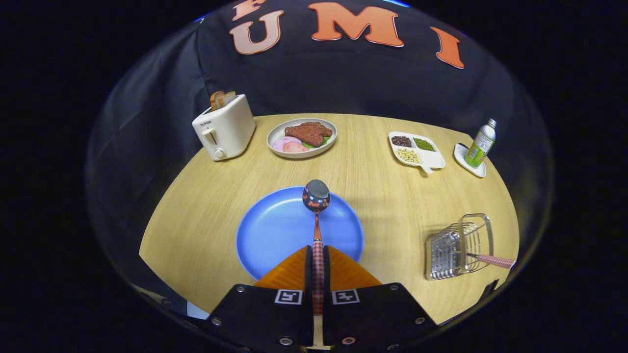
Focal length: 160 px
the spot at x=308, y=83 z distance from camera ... 548 millimetres
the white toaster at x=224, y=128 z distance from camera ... 338 millimetres
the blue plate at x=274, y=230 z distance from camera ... 252 millimetres
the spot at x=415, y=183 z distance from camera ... 311 millimetres
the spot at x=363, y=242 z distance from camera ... 205 millimetres
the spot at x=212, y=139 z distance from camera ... 348 millimetres
